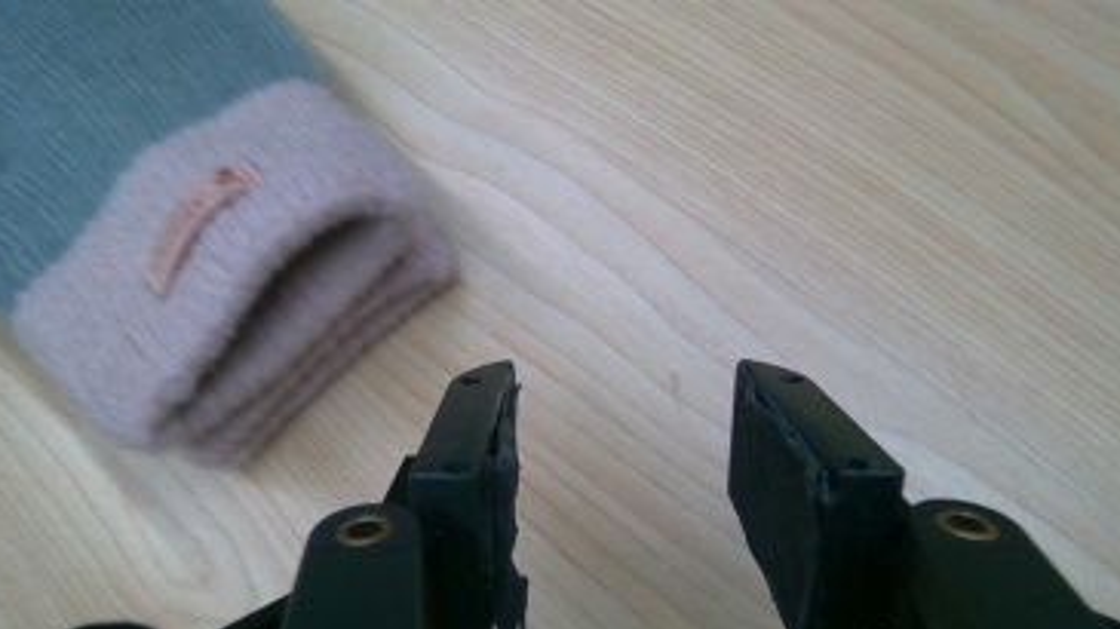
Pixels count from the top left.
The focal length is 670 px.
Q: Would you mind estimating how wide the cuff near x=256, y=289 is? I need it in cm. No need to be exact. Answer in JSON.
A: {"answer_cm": 8}
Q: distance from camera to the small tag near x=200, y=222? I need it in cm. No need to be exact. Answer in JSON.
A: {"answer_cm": 13}
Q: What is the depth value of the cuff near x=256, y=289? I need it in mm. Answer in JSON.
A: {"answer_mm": 129}
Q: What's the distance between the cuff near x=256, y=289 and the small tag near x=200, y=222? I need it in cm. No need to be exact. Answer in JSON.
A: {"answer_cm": 2}
